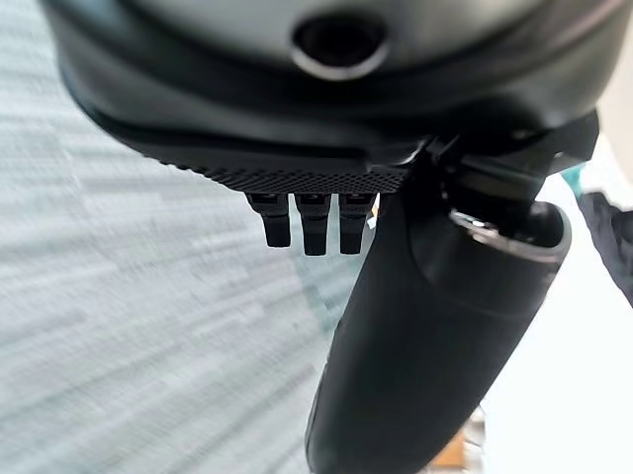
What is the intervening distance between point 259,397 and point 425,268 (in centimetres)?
71.1

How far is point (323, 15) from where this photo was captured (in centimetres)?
4.2

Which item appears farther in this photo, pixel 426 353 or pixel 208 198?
pixel 208 198

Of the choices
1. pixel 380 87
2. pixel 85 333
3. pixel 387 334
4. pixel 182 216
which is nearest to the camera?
pixel 380 87

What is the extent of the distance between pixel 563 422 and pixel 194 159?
2.378 ft

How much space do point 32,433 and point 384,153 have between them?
630 mm

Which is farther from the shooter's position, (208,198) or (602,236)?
(208,198)

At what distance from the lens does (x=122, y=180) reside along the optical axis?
62.7 cm

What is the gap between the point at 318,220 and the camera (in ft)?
0.56

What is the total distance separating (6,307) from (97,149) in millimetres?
337

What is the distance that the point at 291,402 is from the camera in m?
0.72

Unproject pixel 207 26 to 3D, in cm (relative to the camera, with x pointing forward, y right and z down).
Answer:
(4.2, -1.7, -3.1)

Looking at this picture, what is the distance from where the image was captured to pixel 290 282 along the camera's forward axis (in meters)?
0.84

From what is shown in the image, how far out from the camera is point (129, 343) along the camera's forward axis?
0.54 meters

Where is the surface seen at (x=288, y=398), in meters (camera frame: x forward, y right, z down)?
(0.714, -0.101, 0.356)

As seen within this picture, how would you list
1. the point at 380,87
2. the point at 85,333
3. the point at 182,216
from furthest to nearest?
the point at 182,216 → the point at 85,333 → the point at 380,87

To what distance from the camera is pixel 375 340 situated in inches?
2.78

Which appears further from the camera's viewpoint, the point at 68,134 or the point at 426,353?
the point at 68,134

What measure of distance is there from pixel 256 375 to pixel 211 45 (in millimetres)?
729

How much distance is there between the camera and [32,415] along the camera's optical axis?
1.390 feet

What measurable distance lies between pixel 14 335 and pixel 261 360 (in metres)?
0.43

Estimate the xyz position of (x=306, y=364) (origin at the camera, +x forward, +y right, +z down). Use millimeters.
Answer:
(783, -65, 303)

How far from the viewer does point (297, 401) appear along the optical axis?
2.380 ft
